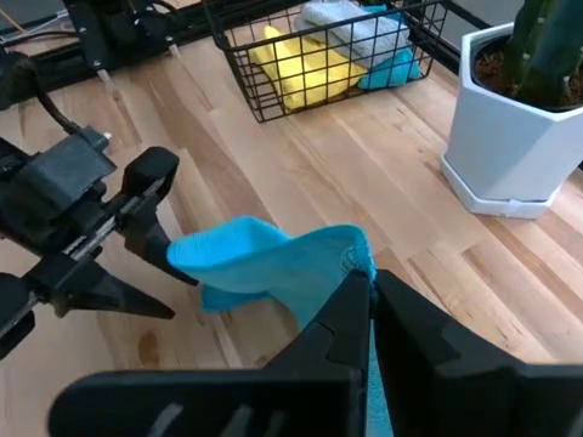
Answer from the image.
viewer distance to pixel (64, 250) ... 27 cm
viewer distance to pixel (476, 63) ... 33 cm
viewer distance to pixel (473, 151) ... 35 cm
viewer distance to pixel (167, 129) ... 53 cm
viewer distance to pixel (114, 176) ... 49 cm
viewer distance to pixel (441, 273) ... 36 cm
